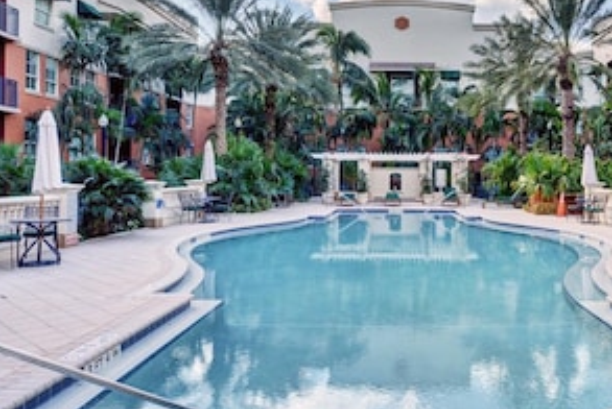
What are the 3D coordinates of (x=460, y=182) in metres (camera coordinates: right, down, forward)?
(8.46, -1.22, 30.33)

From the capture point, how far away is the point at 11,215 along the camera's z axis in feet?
39.8

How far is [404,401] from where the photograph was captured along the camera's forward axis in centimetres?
536

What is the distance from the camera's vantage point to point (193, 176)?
22.6 meters

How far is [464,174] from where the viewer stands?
30462 millimetres

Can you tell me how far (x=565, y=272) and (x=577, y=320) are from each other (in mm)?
3701

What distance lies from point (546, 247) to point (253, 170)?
11.7m

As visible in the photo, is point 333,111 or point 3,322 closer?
point 3,322

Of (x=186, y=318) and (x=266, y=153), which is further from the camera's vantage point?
(x=266, y=153)

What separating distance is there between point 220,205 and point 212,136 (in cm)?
312

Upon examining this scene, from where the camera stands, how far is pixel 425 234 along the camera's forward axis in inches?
719

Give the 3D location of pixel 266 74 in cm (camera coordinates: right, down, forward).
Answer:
(-138, -502, 2212)

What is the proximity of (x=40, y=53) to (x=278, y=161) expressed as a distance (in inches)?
402

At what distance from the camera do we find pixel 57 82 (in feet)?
82.7

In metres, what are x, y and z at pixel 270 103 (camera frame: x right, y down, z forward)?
(-1.43, -4.60, 26.09)

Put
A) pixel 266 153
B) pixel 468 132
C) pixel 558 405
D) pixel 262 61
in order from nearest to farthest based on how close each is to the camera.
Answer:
pixel 558 405, pixel 262 61, pixel 266 153, pixel 468 132

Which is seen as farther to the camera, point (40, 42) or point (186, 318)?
point (40, 42)

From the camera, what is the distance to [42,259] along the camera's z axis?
450 inches

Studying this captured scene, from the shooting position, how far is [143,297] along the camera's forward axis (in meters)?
8.26

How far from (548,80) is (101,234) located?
16.7 m

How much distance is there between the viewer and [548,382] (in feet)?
18.1

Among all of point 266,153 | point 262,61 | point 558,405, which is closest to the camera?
point 558,405

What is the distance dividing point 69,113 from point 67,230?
12498 mm
